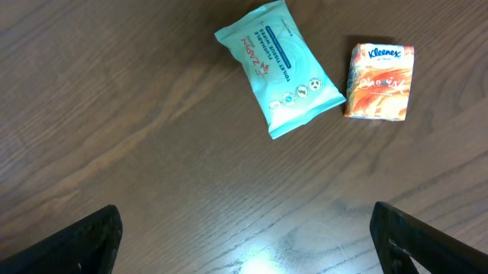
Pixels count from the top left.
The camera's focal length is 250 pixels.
To close the horizontal gap between the teal wipes pack and the gripper by moving only the gripper, should it be shifted left or right?
A. left
B. right
Answer:
B
If this photo were flipped left to right, would the teal wipes pack appear to the left or right of the packet seen at (382, 62)?
A. left
B. right
Answer:
B
If I draw an arrow from the gripper to the packet seen at (382, 62), does it point right or left?
A. left
B. right
Answer:
B
